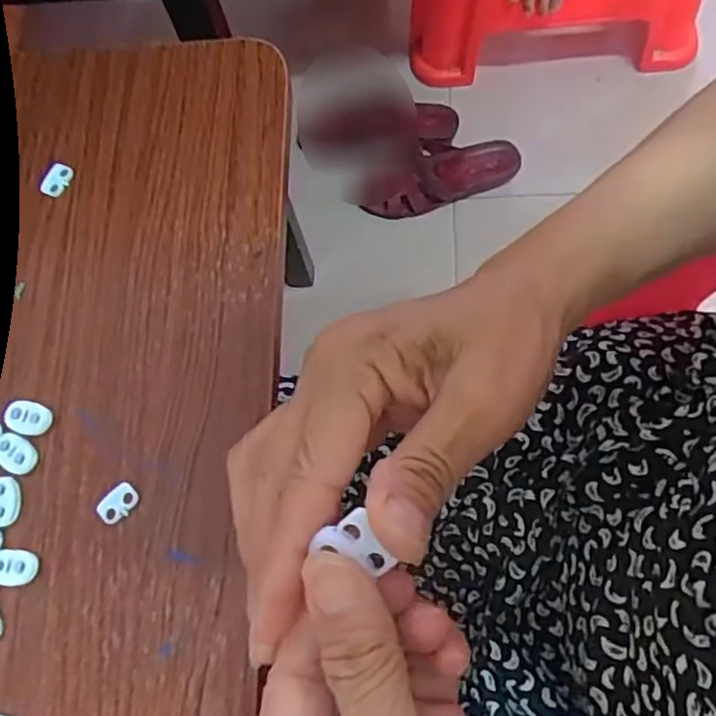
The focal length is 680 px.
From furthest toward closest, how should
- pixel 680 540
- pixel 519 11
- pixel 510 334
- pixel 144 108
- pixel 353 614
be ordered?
pixel 519 11 > pixel 144 108 > pixel 680 540 > pixel 510 334 > pixel 353 614

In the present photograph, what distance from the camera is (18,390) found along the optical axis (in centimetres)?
33.7

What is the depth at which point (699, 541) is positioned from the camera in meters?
0.286

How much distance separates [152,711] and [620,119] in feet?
3.267

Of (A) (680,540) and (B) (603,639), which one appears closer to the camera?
(A) (680,540)

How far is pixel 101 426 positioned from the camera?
0.329 m

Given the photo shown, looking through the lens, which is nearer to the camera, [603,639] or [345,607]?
[345,607]

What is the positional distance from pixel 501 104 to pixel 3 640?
37.57 inches

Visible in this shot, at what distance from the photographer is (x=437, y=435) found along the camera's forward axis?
0.658ft

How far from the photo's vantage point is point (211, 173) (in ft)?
1.214

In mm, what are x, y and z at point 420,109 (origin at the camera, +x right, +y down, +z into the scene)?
(86, -343, 943)

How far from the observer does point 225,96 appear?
0.379 meters

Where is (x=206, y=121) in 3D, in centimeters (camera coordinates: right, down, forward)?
(-8.4, -13.0, 37.7)

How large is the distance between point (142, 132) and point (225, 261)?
94mm

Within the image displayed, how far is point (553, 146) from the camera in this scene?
103.9 centimetres

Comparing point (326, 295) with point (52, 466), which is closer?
point (52, 466)

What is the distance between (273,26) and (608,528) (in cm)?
112.5

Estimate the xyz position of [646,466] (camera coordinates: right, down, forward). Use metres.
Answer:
(0.147, 0.055, 0.349)

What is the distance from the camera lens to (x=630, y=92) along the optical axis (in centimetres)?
99.3

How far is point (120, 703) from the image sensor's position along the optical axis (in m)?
0.292

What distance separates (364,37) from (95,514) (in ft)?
3.681

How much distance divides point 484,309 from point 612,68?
0.912 m

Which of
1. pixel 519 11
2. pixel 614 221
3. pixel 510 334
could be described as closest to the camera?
pixel 510 334
